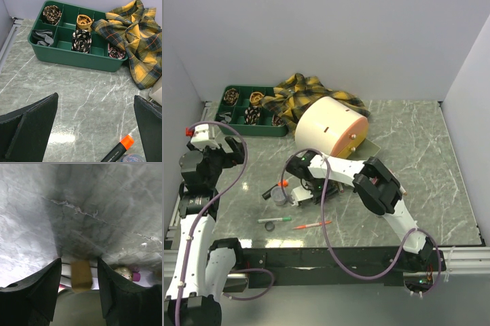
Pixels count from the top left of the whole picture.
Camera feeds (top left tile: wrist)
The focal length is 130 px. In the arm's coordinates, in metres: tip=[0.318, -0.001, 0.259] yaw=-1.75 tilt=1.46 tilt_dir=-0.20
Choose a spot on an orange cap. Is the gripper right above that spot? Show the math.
Orange cap: pixel (127, 142)
Going straight down, the gripper lands at: (78, 137)
Gap right in the picture ≈ 0.131 m
Gap up in the picture ≈ -0.008 m
Picture right, in the arm's axes = (cos(yaw), sin(yaw)) = (cos(-1.75), sin(-1.75)) = (-0.178, -0.984)
Picture up, in the arm's axes = (-sin(yaw), cos(yaw)) = (0.984, -0.178)
Move = gap right × picture right + gap up × picture up = 0.131 × (-0.178, -0.984) + (-0.008) × (0.984, -0.178) = (-0.031, -0.127) m
Goal = tip + move = (0.318, -0.001) + (-0.031, -0.127) = (0.287, -0.128) m
Distance to move = √((-0.031)² + (-0.127)²) = 0.131 m
Lined up (within 0.02 m)? 0.131 ≥ 0.02, so no
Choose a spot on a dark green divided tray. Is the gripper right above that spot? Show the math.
Dark green divided tray: pixel (65, 55)
Going straight down, the gripper lands at: (78, 137)
Gap right in the picture ≈ -0.067 m
Gap up in the picture ≈ 0.220 m
Picture right, in the arm's axes = (cos(yaw), sin(yaw)) = (cos(-1.75), sin(-1.75)) = (-0.178, -0.984)
Picture up, in the arm's axes = (-sin(yaw), cos(yaw)) = (0.984, -0.178)
Move = gap right × picture right + gap up × picture up = -0.067 × (-0.178, -0.984) + 0.220 × (0.984, -0.178) = (0.228, 0.027) m
Goal = tip + move = (0.318, -0.001) + (0.228, 0.027) = (0.546, 0.026) m
Distance to move = √(0.228² + 0.027²) = 0.230 m
Lined up (within 0.02 m)? 0.230 ≥ 0.02, so no
